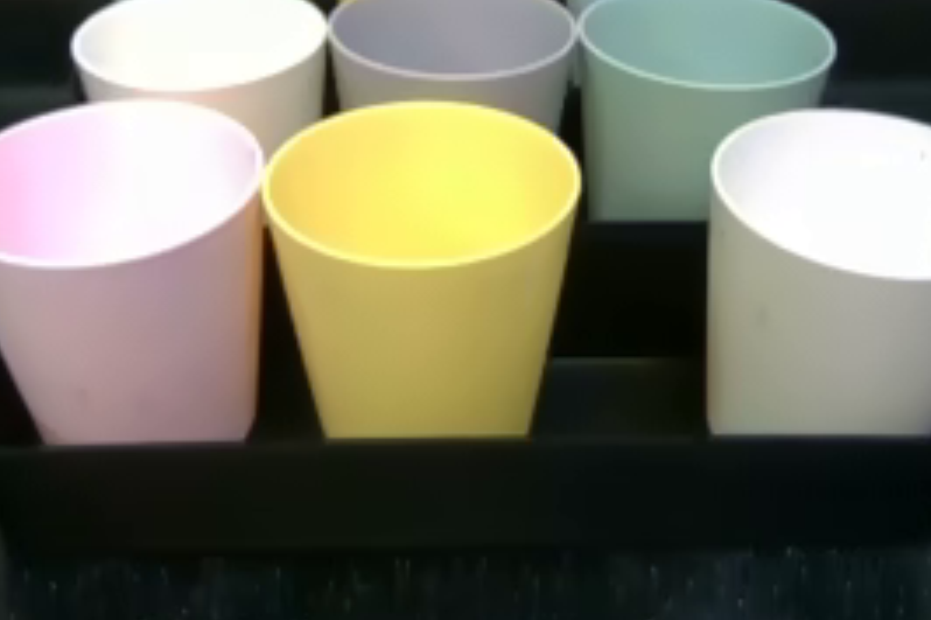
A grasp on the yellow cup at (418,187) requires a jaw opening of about 6.4 centimetres.
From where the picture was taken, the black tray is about 27.0 centimetres away.
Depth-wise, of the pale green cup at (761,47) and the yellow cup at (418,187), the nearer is the yellow cup.
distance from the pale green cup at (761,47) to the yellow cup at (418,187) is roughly 13.1 centimetres
